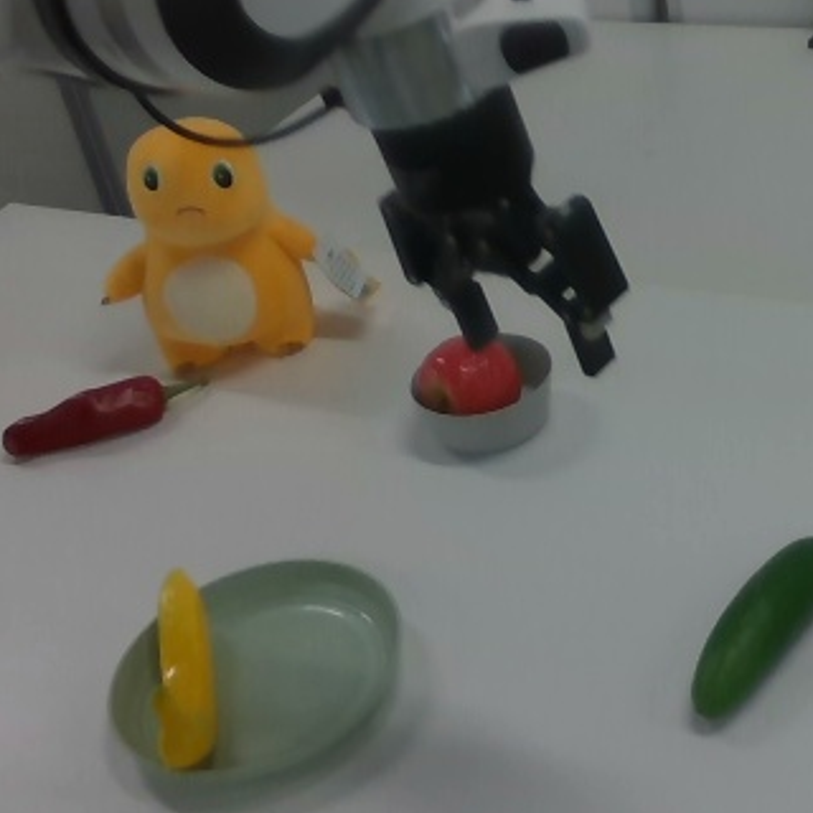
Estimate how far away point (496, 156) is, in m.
0.772
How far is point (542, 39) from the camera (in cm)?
74.0
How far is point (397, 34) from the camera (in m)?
0.719
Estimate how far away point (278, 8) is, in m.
0.644
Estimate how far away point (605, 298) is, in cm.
79.4
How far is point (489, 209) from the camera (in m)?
0.795
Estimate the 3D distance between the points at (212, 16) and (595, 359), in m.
0.286
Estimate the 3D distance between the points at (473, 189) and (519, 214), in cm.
2.9
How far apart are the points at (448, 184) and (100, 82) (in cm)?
17.0
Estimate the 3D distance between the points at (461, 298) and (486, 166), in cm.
12.6
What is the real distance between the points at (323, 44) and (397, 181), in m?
0.125
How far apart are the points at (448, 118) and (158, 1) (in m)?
0.181
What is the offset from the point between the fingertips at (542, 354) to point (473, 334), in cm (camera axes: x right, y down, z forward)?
-4.0, -1.2, 1.8
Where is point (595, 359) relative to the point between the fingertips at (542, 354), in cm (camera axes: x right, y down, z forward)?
3.1, 0.3, -4.3
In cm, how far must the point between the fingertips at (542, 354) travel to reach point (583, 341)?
5.5
